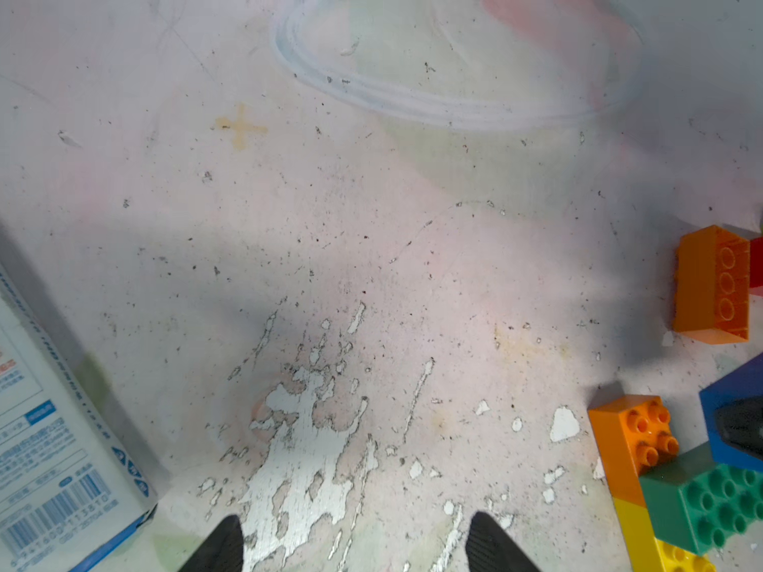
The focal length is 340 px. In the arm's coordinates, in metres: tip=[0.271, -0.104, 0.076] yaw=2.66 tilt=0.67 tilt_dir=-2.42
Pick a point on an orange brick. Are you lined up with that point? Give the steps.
Orange brick: pixel (632, 423)
Where the gripper would land if it went straight down: (316, 461)
Offset right in the image ≈ 0.164 m
Offset up in the image ≈ 0.012 m
Image right, in the arm's axes = (cos(yaw), sin(yaw)) = (cos(2.66), sin(2.66)) = (-0.886, 0.463)
Image up, in the arm's axes = (-sin(yaw), cos(yaw)) = (-0.463, -0.886)
Move = offset right · image right + offset up · image up = 0.164 · (-0.886, 0.463) + 0.012 · (-0.463, -0.886) = (-0.151, 0.065) m
New position = tip + move = (0.271, -0.104) + (-0.151, 0.065) = (0.120, -0.039) m
Length of the move = √((-0.151)² + 0.065²) = 0.164 m
Lined up (within 0.02 m)? 0.164 ≥ 0.02, so no
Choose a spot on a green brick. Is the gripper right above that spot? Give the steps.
Green brick: pixel (706, 499)
Where the gripper would land if it went straight down: (316, 461)
Offset right in the image ≈ 0.179 m
Offset up in the image ≈ -0.018 m
Image right, in the arm's axes = (cos(yaw), sin(yaw)) = (cos(2.66), sin(2.66)) = (-0.886, 0.463)
Image up, in the arm's axes = (-sin(yaw), cos(yaw)) = (-0.463, -0.886)
Move = offset right · image right + offset up · image up = 0.179 · (-0.886, 0.463) + (-0.018) · (-0.463, -0.886) = (-0.150, 0.099) m
New position = tip + move = (0.271, -0.104) + (-0.150, 0.099) = (0.121, -0.005) m
Length of the move = √((-0.150)² + 0.099²) = 0.180 m
Lined up (within 0.02 m)? 0.180 ≥ 0.02, so no
